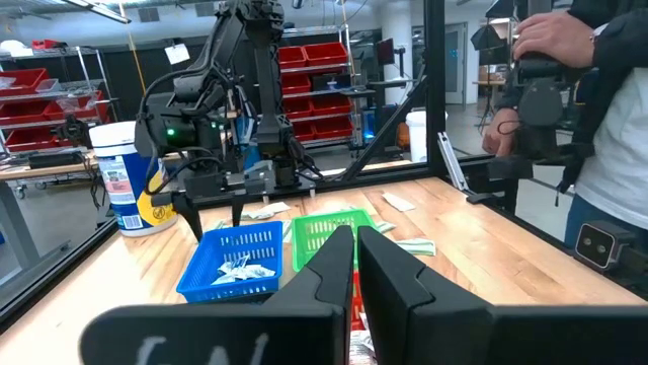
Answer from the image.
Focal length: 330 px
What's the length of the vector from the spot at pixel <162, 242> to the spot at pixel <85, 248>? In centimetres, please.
That's roughly 12.6 cm.
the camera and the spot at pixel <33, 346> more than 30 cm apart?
yes
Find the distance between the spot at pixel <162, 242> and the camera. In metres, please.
About 0.593 m from the camera.
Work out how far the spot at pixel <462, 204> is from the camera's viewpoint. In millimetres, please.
It's 624 mm away.
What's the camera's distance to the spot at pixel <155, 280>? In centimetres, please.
It's about 47.7 cm away.
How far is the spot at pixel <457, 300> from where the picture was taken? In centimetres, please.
Approximately 5.9 cm.
